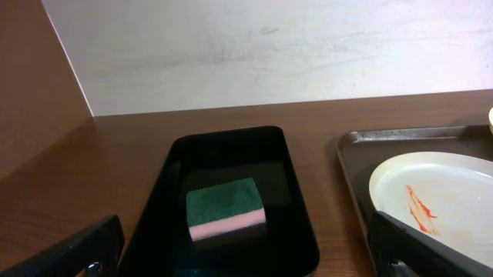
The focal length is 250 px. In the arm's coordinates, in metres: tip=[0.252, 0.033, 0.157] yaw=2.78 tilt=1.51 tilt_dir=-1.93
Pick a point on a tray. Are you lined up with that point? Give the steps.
Tray: at (354, 165)
Spot straight below the gripper: below the picture
Offset right in the picture ≈ 0.145 m
Offset up in the picture ≈ 0.242 m
Picture right, in the arm's axes = (cos(yaw), sin(yaw)) = (cos(2.78), sin(2.78)) = (-0.935, 0.354)
Picture up, in the arm's axes = (-sin(yaw), cos(yaw)) = (-0.354, -0.935)
Move = offset right · picture right + offset up · picture up = 0.145 · (-0.935, 0.354) + 0.242 · (-0.354, -0.935) = (-0.221, -0.175) m
Target = tip + move = (0.252, 0.033) + (-0.221, -0.175) = (0.031, -0.142) m
Distance to move = √((-0.221)² + (-0.175)²) = 0.282 m
Lined up (within 0.02 m)? 0.282 ≥ 0.02, so no
